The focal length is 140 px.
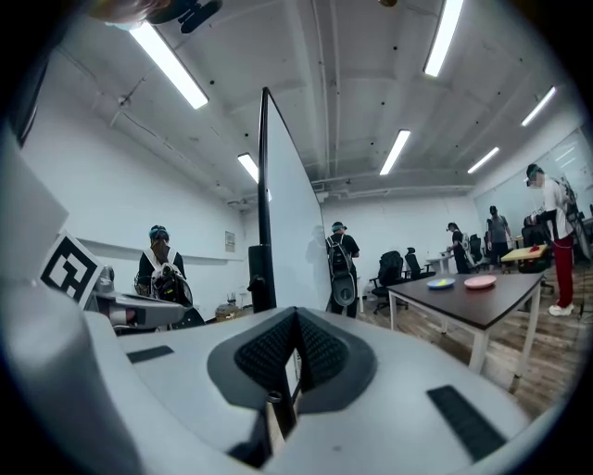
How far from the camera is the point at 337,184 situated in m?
3.406

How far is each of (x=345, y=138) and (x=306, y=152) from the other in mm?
893

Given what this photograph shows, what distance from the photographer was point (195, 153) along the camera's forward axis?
2052 millimetres

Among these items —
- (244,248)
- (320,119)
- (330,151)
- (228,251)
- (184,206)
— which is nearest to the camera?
(320,119)

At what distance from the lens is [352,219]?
368.6cm

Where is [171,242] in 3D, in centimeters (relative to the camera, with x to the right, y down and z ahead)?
(-221.7, 9.4, 196.8)

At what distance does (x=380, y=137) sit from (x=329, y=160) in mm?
1292

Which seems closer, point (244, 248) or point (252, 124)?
point (252, 124)

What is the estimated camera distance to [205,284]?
2.590 metres

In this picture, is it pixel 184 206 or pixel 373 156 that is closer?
pixel 184 206

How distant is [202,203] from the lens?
2742 mm

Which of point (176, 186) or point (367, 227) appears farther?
point (367, 227)

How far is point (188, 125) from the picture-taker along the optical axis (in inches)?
60.20

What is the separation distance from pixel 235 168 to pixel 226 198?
0.972 meters

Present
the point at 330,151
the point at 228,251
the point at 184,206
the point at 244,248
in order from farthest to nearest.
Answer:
the point at 244,248 → the point at 228,251 → the point at 330,151 → the point at 184,206

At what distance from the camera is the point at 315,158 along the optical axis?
9.521 ft

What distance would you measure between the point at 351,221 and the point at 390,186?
154.9 centimetres

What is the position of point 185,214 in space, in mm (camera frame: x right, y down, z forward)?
(-2205, -441, 2300)

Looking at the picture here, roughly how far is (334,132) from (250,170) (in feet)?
5.574

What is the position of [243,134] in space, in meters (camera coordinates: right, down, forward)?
(-0.950, -1.785, 2.010)

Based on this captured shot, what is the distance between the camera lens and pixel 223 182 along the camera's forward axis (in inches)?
113.96

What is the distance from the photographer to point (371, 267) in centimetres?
335.4

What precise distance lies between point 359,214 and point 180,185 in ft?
14.161
